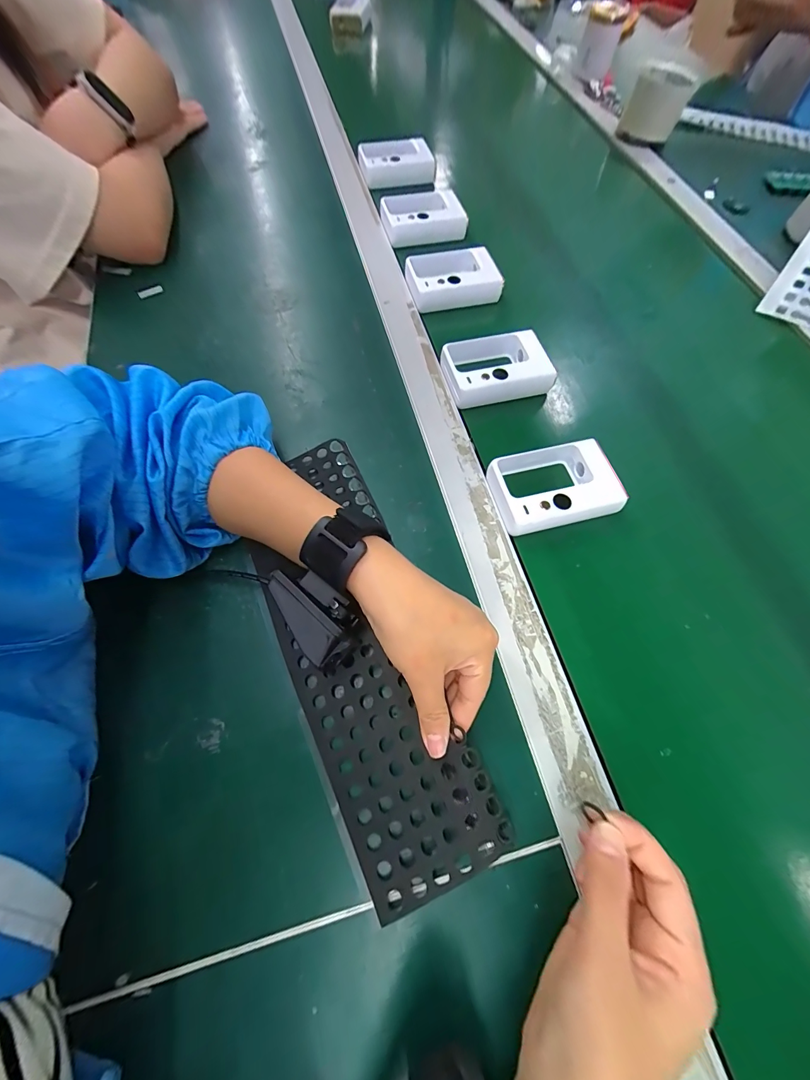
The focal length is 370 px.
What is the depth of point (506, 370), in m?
0.344
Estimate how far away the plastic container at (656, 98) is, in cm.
52.9
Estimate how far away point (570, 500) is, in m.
0.290
